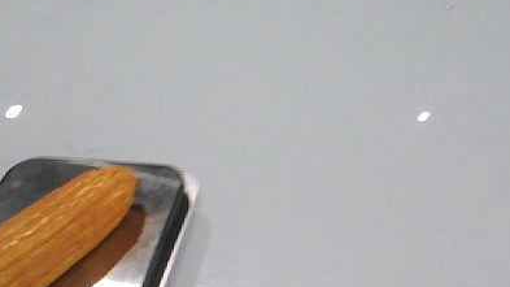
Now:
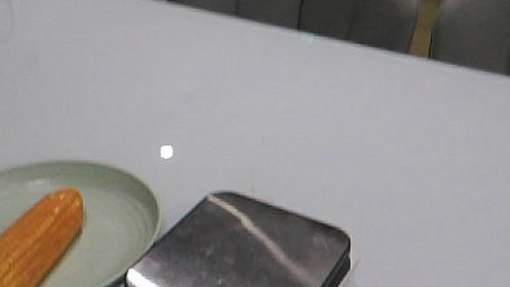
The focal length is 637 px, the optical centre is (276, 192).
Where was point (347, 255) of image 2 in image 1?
[182, 192]
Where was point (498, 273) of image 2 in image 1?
[345, 161]
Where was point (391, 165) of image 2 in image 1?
[216, 79]
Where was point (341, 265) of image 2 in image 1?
[179, 204]
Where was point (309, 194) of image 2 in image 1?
[135, 134]
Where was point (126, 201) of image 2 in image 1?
out of view
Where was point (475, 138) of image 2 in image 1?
[295, 27]
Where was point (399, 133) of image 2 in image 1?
[217, 42]
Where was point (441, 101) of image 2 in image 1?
out of view
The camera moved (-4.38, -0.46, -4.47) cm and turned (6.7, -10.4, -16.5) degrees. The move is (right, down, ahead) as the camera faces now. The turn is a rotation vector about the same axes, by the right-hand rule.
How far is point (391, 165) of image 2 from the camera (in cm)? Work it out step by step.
Same point in image 1: (216, 79)
Lens distortion: small
Without the rotation = (216, 79) rotated by (-6.7, 10.4, 16.5) degrees = (354, 158)
Disparity in x = 354 - 391 = -37 px
Pixels from centre = 354 - 276 = 78 px
Depth = (focal length · move right - pixels from centre · move ahead) / disparity = (637 · (-4.38) - 78 · (-4.47)) / (-37) = (-2790.06 - (-348.66)) / (-37) = -2441.4 / (-37) = 66.0 cm
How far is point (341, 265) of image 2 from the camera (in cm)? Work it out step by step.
Same point in image 1: (179, 204)
Lens distortion: small
Without the rotation = (179, 204) rotated by (-6.7, 10.4, 16.5) degrees = (284, 266)
Disparity in x = 284 - 341 = -57 px
Pixels from centre = 284 - 276 = 8 px
Depth = (focal length · move right - pixels from centre · move ahead) / disparity = (637 · (-4.38) - 8 · (-4.47)) / (-57) = (-2790.06 - (-35.76)) / (-57) = -2754.3 / (-57) = 48.3 cm
